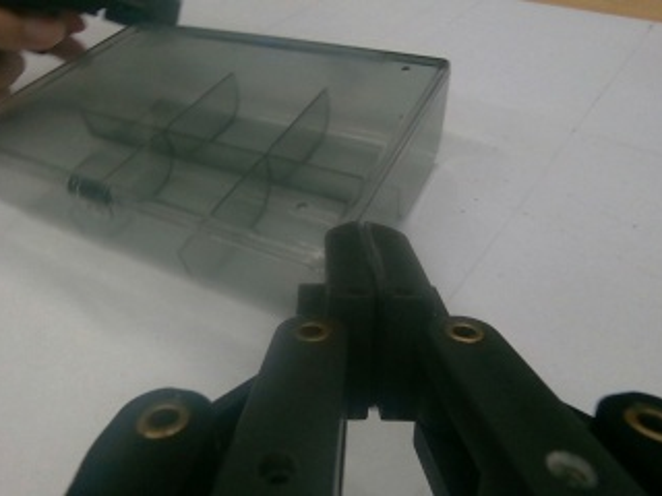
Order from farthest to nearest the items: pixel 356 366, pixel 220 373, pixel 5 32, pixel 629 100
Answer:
pixel 629 100, pixel 5 32, pixel 220 373, pixel 356 366

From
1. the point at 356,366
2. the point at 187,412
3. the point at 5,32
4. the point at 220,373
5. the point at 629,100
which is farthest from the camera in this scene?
the point at 629,100

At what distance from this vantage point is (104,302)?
0.182 m

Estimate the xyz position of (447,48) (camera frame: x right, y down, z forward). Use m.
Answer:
(0.080, -0.137, 0.308)

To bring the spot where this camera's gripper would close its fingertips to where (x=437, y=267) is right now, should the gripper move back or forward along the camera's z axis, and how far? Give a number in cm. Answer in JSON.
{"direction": "forward", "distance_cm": 6.8}

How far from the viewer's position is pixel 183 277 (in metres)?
0.188

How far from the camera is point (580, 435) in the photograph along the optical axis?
2.08 inches

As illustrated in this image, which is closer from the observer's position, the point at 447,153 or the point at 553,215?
the point at 553,215

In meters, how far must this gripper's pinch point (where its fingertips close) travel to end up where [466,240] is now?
0.092

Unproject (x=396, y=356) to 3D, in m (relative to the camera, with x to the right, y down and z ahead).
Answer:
(0.011, 0.019, 0.079)

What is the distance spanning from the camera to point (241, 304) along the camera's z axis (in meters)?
0.176

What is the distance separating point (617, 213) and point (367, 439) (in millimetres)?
145

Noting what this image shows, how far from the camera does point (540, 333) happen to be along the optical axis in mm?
158

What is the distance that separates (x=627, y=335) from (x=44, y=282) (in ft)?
0.753

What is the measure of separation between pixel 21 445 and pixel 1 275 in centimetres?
8.6

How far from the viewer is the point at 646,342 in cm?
15.3

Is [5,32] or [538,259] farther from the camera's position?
[5,32]

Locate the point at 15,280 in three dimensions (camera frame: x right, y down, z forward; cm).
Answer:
(-13.9, 1.4, 19.4)

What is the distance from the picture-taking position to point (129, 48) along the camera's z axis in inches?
9.40

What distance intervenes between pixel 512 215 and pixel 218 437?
0.561 ft

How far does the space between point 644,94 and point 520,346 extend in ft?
0.626

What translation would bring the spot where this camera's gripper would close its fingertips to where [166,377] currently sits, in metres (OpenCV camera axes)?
(-0.066, 0.039, 0.045)

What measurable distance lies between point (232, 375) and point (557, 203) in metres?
0.156

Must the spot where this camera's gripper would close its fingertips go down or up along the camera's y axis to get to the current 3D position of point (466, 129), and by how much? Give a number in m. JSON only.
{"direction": "up", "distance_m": 0.071}

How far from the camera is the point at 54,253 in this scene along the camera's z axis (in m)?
0.204

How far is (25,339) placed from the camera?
172mm

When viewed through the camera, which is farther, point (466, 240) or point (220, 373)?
point (466, 240)
